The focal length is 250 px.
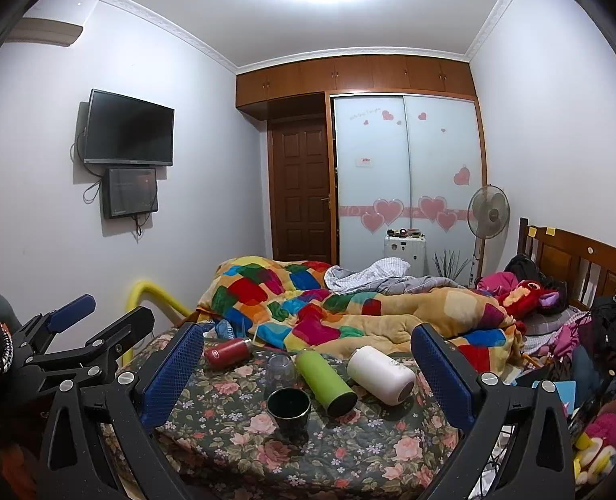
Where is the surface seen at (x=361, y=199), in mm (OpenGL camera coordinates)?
(513, 488, -2314)

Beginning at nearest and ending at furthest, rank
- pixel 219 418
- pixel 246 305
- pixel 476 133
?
pixel 219 418 < pixel 246 305 < pixel 476 133

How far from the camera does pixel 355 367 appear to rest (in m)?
0.462

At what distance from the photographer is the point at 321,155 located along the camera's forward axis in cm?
289.4

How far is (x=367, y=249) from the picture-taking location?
2386mm

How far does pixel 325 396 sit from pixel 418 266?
5.846 ft

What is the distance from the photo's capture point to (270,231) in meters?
3.282

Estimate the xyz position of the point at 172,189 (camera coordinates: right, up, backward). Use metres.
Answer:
(-1.010, 0.457, -1.618)

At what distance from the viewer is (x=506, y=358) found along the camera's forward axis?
0.581m

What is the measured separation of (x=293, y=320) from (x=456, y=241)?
190.3 cm

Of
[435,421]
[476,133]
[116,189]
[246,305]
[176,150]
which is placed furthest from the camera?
[476,133]

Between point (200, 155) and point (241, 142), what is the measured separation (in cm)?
80.8

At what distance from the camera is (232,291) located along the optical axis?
1037 millimetres

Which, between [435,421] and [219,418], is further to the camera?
[219,418]

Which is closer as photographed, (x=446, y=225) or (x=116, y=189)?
(x=116, y=189)

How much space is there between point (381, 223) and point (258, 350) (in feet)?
6.350

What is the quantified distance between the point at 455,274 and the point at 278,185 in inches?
92.01

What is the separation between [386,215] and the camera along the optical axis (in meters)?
2.272

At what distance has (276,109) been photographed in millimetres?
2594

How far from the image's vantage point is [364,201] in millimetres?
2310

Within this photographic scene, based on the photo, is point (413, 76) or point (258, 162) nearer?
point (413, 76)

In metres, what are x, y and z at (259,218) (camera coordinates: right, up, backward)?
(-0.620, 0.411, -3.135)

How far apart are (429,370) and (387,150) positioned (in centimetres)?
238.5
